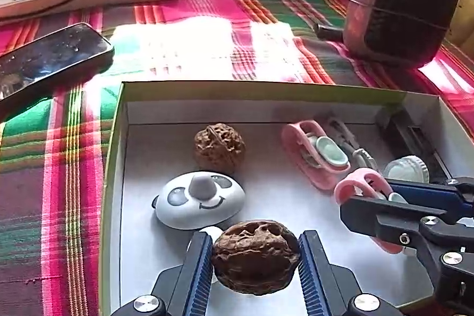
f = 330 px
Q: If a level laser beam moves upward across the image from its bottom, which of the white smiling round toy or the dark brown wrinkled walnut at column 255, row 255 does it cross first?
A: the dark brown wrinkled walnut
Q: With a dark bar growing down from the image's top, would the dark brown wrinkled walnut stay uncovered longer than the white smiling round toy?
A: yes
